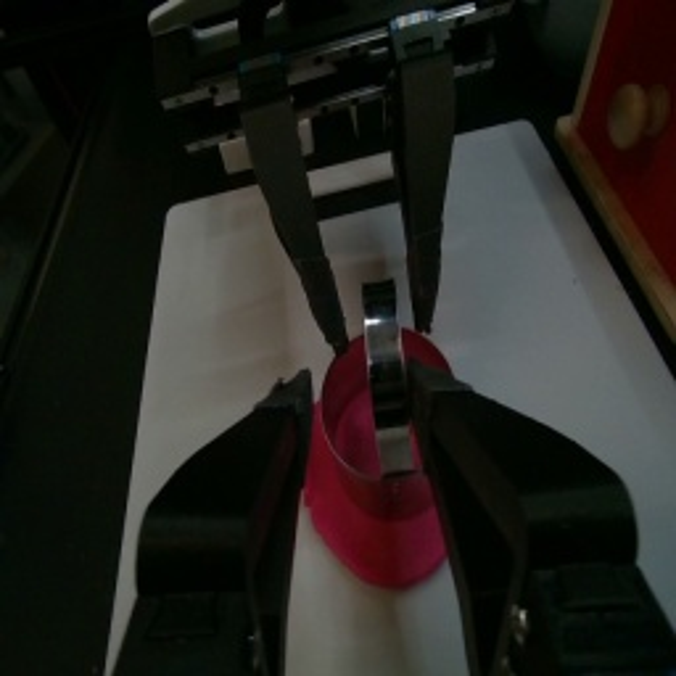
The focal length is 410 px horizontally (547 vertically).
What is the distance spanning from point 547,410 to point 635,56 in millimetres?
159

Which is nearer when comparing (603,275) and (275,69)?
(275,69)

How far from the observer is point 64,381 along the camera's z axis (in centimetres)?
26.0

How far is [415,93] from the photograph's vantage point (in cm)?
15.3

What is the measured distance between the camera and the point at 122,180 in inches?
14.12

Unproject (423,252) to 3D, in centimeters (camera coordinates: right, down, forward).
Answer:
(3.7, -2.7, 17.4)

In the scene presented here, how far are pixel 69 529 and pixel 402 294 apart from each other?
207mm

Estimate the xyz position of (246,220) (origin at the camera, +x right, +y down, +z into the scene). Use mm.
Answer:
(-66, -66, 308)

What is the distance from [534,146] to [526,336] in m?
0.134

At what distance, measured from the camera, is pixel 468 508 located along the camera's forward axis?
4.41 inches

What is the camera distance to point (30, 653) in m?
0.186

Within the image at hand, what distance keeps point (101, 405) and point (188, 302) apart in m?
0.071

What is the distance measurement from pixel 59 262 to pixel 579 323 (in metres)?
0.362

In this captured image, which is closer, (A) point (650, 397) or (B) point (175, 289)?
(A) point (650, 397)

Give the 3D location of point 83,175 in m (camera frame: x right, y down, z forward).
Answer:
(-0.229, -0.111, 0.371)

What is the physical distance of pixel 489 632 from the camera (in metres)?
0.098

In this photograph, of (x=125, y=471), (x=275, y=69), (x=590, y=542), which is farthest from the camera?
(x=125, y=471)

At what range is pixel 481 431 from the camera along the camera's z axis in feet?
0.302

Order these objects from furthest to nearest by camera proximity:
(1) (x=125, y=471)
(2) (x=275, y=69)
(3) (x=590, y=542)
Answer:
(1) (x=125, y=471) > (2) (x=275, y=69) > (3) (x=590, y=542)

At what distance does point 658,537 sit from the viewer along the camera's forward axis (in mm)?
172

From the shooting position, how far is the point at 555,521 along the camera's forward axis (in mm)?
70

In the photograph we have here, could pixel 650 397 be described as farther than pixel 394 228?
No

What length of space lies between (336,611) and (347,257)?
162 millimetres
